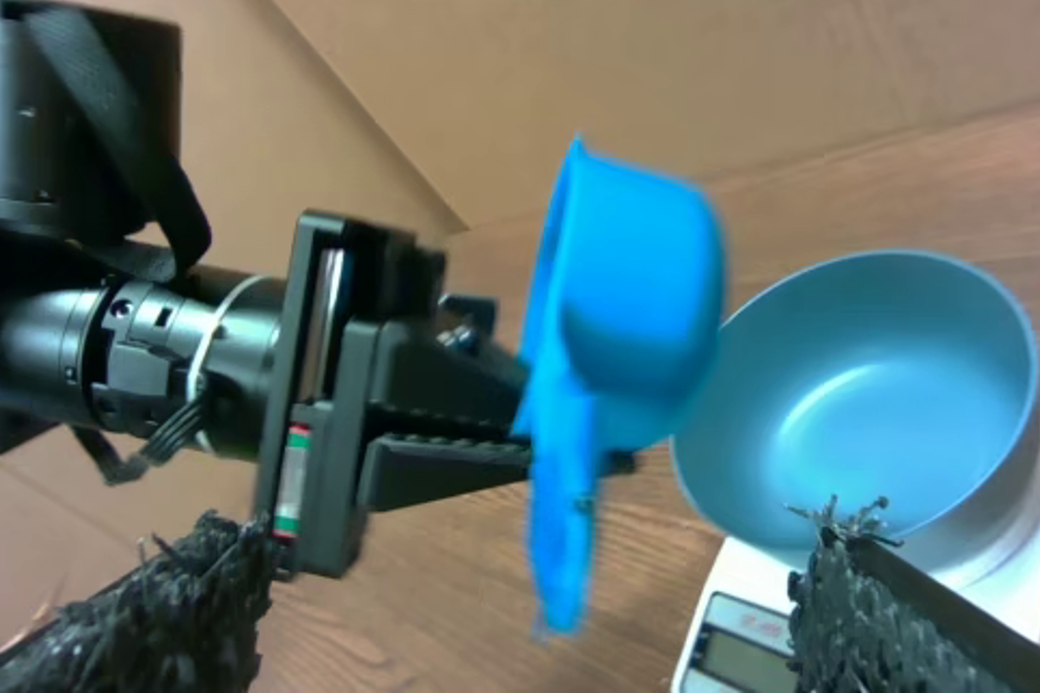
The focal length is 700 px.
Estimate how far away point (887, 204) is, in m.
0.539
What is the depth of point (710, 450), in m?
0.375
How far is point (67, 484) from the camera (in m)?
0.803
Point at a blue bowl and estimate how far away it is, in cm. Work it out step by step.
Pixel: (866, 402)
Edge pixels: (854, 510), (862, 255)
Size in the image = √((862 − 854)² + (510 − 255)²) = 255 px
Real size ≈ 13.0 cm
Depth = focal length × real size / size in the image = 700 × 13.0 / 255 = 35.7 cm
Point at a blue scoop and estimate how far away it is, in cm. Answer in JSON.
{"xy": [626, 294], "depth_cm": 15.9}
